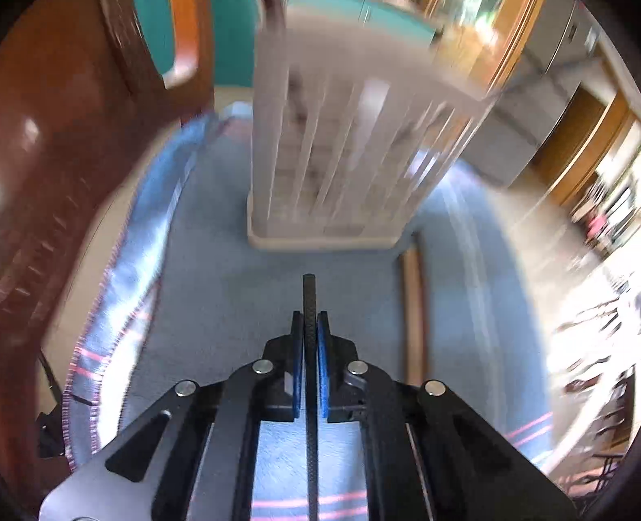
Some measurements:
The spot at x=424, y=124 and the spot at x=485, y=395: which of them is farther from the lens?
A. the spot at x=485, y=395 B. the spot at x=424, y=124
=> A
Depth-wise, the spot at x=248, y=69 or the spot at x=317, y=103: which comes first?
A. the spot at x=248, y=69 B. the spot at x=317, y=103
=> B
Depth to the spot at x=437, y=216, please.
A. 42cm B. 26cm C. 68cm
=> B
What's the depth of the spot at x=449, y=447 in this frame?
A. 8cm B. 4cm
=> B
